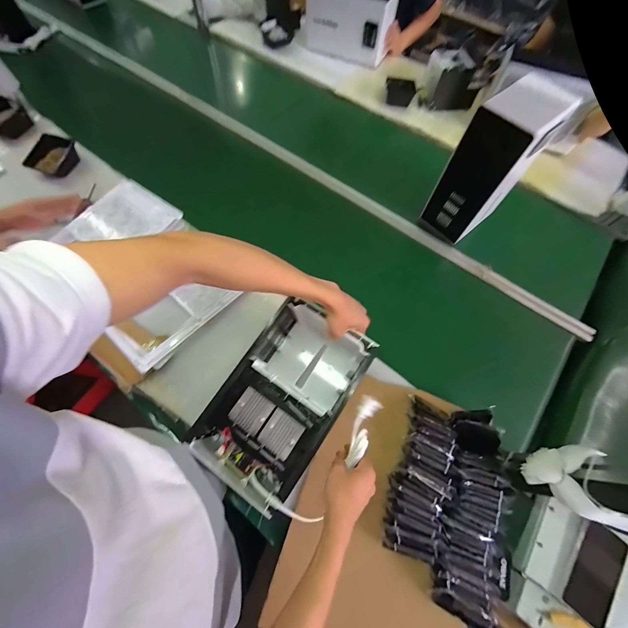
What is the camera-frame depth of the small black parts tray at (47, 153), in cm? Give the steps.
Edge pixels: (33, 146), (76, 165)
Actual span parallel to the image plane ≈ 15.8 cm
Span in the image = √((76 − 33)² + (165 − 146)²) = 47 px
Focal length ≈ 280 px
Depth = focal length × actual span ÷ span in the image = 280 × 15.8 ÷ 47 = 94.1 cm
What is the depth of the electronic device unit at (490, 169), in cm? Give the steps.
Edge pixels: (550, 80), (428, 230)
Actual span parallel to the image plane ≈ 51.8 cm
Span in the image = √((550 − 428)² + (230 − 80)²) = 193 px
Depth = focal length × actual span ÷ span in the image = 280 × 51.8 ÷ 193 = 75.2 cm
